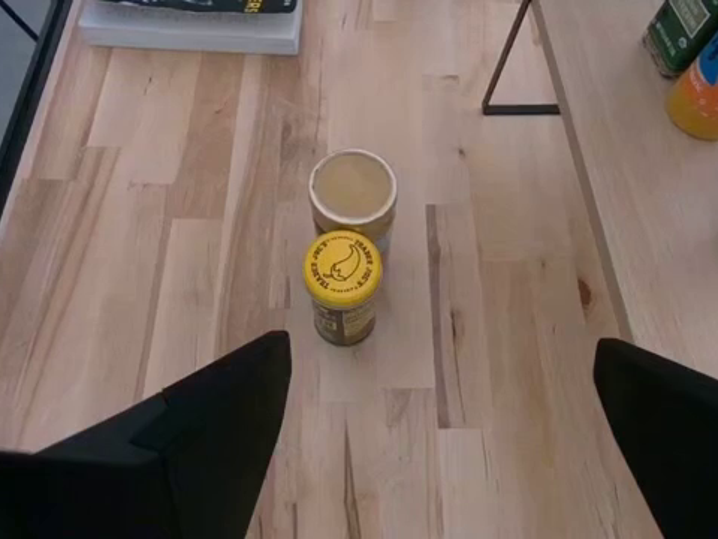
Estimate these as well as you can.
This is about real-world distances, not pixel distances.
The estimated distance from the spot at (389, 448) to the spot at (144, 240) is 26.8 cm.
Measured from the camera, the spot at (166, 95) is 49.0 cm away.
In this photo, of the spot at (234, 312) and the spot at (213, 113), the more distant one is the spot at (213, 113).
